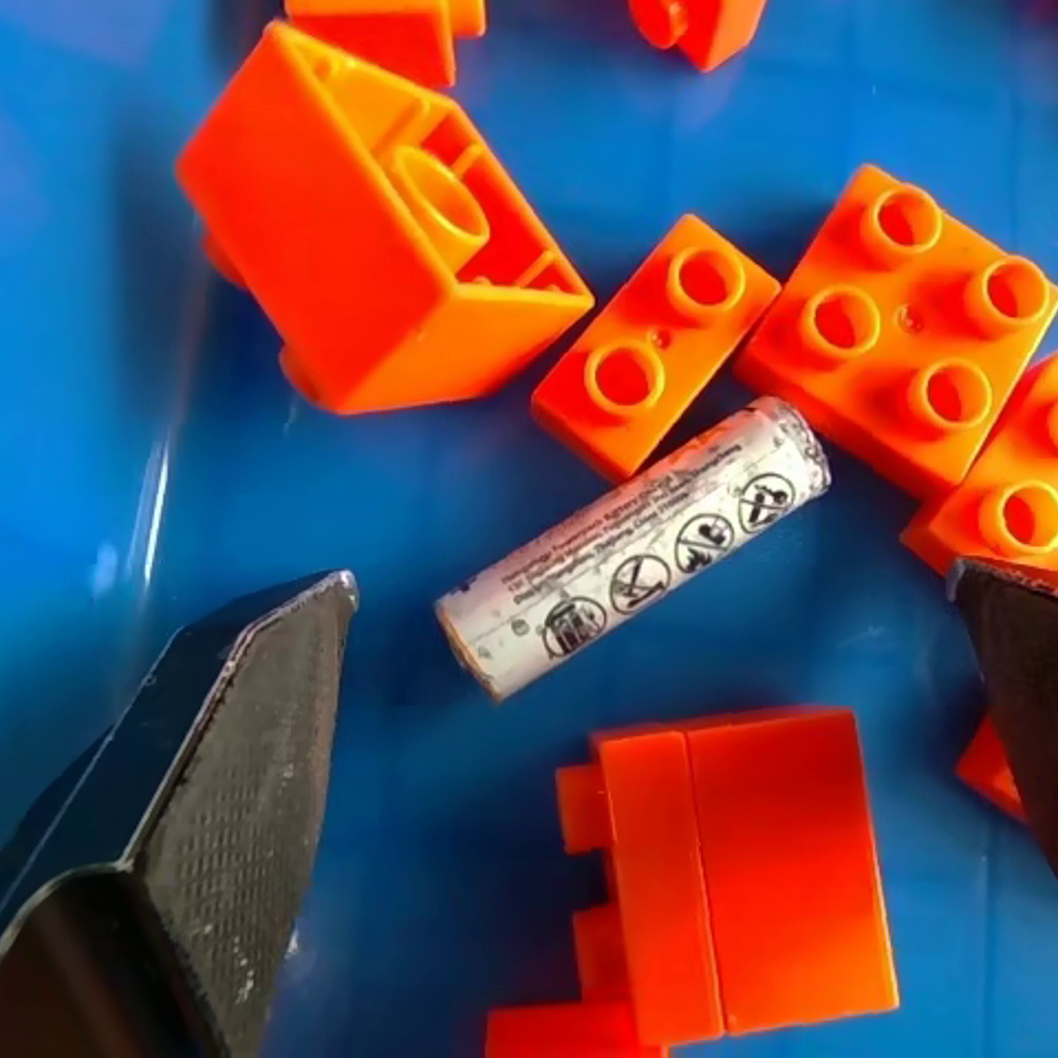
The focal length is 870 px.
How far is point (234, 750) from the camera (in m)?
0.068
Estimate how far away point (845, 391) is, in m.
0.110
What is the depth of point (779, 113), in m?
0.129
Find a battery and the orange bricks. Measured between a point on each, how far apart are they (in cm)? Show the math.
Battery: pixel (635, 549), depth ≈ 10.2 cm
Orange bricks: pixel (375, 212), depth ≈ 8.6 cm
Difference across the image ≈ 4.3 cm
Depth difference = 10.2 − 8.6 = 1.6 cm
Total distance = √(difference across the image² + depth difference²) = √(4.3² + 1.6²) = 4.6 cm
